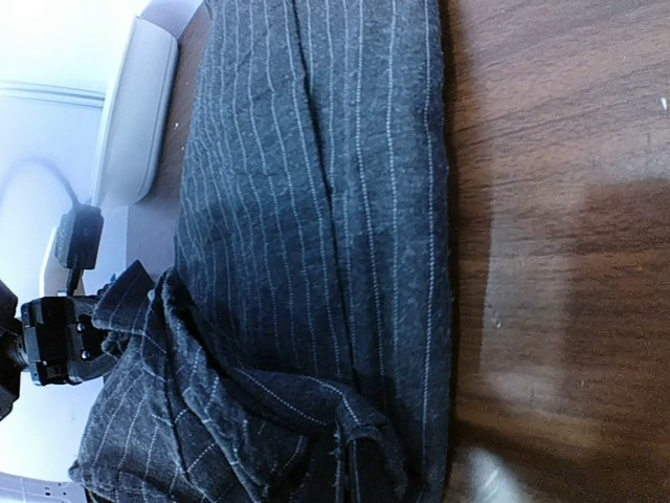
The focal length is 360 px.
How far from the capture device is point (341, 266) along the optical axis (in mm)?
113

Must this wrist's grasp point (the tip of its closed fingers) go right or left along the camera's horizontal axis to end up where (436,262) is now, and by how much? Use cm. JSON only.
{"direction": "right", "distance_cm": 2.4}

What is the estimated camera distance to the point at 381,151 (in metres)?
0.099

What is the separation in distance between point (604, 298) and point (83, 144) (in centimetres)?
85.8

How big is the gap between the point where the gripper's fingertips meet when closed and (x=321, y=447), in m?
0.019

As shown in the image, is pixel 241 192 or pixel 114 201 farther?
pixel 114 201

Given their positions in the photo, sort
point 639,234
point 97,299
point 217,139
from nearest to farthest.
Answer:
point 639,234
point 217,139
point 97,299

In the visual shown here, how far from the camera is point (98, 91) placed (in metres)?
0.595

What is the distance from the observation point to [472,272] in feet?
0.310

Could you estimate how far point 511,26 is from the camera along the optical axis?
82 mm

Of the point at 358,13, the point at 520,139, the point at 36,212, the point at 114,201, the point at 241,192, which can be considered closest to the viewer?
the point at 520,139

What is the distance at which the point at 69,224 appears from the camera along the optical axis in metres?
0.224

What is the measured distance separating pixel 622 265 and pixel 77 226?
1.050ft

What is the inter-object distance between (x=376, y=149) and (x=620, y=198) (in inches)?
2.66

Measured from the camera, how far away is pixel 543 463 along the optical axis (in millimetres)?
72

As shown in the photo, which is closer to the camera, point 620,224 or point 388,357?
point 620,224

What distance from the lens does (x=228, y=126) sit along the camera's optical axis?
0.569 feet

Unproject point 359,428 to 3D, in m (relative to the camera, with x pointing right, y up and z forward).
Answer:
(0.005, -0.047, 0.085)

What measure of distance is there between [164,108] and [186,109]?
9.6cm

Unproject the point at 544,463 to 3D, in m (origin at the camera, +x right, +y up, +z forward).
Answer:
(0.055, -0.057, 0.072)

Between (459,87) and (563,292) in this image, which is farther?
(459,87)

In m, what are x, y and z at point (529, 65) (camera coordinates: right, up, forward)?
(0.052, 0.051, 0.080)

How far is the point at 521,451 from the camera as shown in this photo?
0.254ft

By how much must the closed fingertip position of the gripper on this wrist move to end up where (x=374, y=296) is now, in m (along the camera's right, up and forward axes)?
(0.008, 0.041, 0.011)

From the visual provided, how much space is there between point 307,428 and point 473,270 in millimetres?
65

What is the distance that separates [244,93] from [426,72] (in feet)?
0.340

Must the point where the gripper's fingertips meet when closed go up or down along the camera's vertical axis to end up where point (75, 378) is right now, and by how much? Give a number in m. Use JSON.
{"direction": "down", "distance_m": 0.043}
